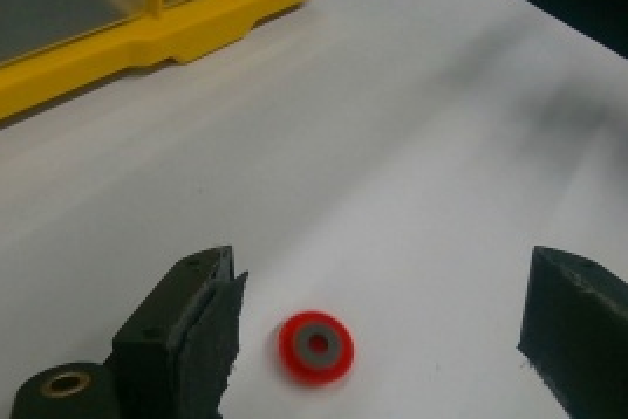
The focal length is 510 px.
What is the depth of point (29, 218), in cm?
19.2
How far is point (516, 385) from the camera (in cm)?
21.6
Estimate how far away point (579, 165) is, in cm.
32.8
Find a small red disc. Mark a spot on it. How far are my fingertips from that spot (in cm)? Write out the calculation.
Where the fingertips would meet: pixel (380, 284), depth ~ 11.4 cm
Small red disc: pixel (315, 338), depth ~ 19.4 cm
Ahead = object depth - fingertip depth = 19.4 - 11.4 = 8.0 cm
Right of the fingertips ~ -1.8 cm
Down from the fingertips ~ 2.6 cm
Total distance = sqrt(ahead**2 + right**2 + down**2) = sqrt(8.0**2 + (-1.8)**2 + 2.6**2) = 8.6 cm
